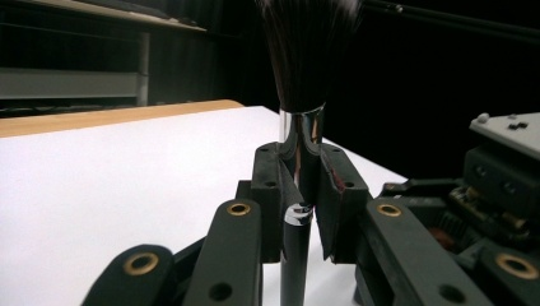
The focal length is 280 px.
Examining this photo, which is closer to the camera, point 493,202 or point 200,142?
point 493,202

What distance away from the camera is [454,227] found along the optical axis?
0.19 m

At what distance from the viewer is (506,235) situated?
0.16 meters

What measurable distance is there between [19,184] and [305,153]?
315mm

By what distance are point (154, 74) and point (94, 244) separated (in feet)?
6.00

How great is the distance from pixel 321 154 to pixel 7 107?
190.9cm

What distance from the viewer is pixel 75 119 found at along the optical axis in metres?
0.44

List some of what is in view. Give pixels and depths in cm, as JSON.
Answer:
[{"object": "makeup brush", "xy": [299, 137], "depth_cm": 8.8}]

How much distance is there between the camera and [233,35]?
1449 millimetres

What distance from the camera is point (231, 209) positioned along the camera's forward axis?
0.07m

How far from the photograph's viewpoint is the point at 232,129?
51.6cm

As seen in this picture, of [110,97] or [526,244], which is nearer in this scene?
[526,244]

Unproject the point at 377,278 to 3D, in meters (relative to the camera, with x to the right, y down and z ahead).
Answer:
(0.026, 0.030, 0.067)

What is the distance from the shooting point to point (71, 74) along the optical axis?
4.819ft

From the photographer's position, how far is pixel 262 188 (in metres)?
0.08

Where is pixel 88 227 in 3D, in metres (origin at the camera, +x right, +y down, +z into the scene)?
(-0.163, 0.066, 0.245)

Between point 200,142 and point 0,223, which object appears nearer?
point 0,223

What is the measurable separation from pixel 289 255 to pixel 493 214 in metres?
0.16
